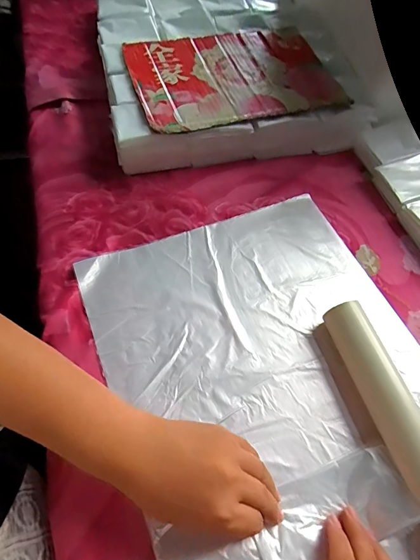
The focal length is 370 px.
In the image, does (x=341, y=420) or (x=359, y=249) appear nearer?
(x=341, y=420)

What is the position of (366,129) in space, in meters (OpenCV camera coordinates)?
(0.211, -0.204, 0.496)

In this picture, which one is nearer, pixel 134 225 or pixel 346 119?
pixel 134 225

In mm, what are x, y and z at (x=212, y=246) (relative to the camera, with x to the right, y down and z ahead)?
(3, -39, 422)

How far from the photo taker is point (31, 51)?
0.592m

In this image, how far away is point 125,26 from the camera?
517mm

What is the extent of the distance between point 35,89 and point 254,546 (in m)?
0.627

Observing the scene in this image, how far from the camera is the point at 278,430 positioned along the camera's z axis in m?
0.327

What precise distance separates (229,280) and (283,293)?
61 mm

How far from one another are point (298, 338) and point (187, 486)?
188 mm

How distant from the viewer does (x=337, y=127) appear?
47.4 cm

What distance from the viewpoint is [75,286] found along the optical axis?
384mm

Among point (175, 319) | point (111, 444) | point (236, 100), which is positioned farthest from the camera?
point (236, 100)

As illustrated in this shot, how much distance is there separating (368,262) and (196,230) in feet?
0.675

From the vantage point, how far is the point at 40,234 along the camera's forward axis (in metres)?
0.425

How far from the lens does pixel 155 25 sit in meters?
0.561

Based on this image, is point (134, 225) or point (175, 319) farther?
point (134, 225)

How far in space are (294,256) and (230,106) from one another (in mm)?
206

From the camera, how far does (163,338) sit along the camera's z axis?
36.3 centimetres

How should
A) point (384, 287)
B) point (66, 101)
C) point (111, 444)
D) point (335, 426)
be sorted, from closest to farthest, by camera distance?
point (111, 444), point (335, 426), point (384, 287), point (66, 101)

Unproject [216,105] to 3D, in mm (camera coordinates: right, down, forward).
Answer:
(8, -220, 461)

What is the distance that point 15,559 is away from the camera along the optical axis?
269 millimetres

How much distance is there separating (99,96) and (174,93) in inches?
5.88
